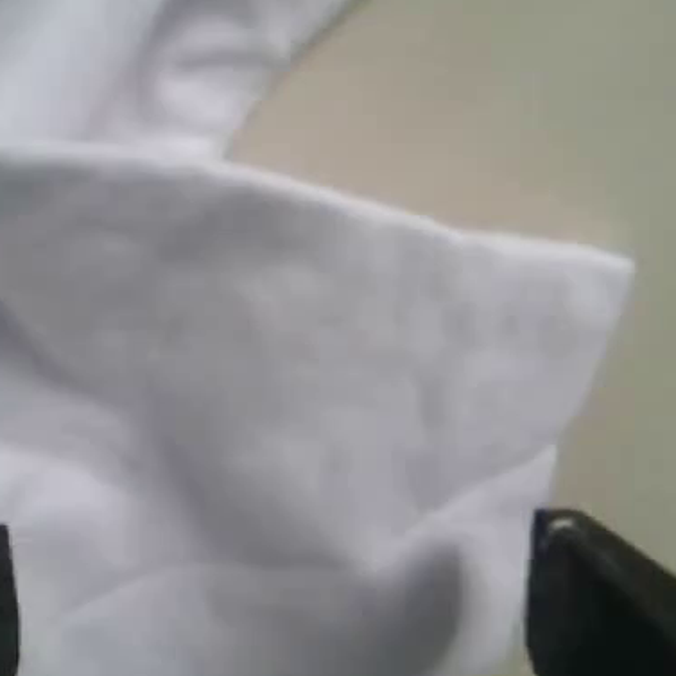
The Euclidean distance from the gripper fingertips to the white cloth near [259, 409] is 31 millimetres.
